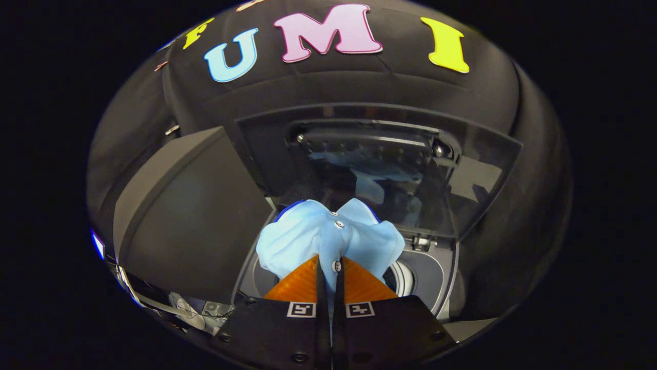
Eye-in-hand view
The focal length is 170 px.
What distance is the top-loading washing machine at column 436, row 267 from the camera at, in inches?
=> 7.7 inches from the camera.
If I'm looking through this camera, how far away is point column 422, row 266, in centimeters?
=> The camera is 22.4 centimeters from point column 422, row 266.
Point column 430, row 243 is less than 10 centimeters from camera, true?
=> no
